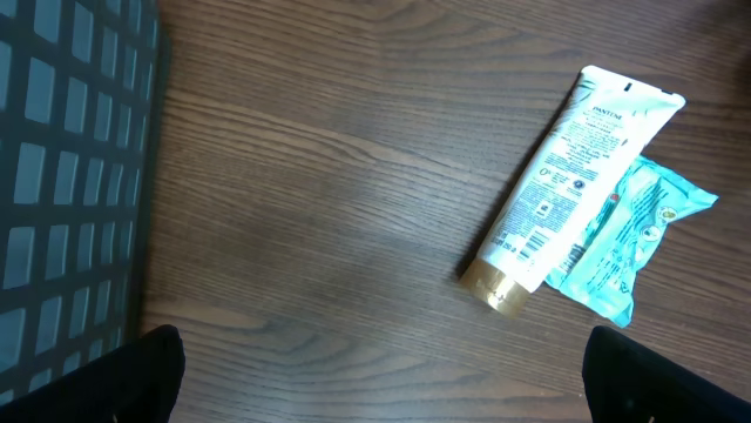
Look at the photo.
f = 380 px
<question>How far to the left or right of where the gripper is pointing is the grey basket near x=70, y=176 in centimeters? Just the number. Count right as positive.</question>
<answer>-15.5</answer>
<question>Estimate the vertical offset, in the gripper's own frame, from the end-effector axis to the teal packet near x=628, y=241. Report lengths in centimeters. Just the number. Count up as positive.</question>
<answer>-7.1</answer>
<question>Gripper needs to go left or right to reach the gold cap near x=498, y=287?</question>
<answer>right</answer>
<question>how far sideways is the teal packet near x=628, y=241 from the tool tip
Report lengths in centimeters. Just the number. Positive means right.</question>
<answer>18.8</answer>
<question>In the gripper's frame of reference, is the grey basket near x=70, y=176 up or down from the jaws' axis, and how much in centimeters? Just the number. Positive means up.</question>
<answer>0.4</answer>
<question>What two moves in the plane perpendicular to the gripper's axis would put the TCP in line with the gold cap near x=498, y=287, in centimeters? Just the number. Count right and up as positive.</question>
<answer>[8.7, -9.4]</answer>
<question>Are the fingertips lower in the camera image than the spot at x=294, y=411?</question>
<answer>no</answer>
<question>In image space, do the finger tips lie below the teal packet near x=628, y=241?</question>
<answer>yes</answer>
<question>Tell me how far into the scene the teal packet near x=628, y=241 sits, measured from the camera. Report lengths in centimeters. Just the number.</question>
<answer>28.2</answer>
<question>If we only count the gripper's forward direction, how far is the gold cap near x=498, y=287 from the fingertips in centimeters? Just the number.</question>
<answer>14.9</answer>
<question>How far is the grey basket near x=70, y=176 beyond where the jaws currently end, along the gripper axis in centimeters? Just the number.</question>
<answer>10.9</answer>
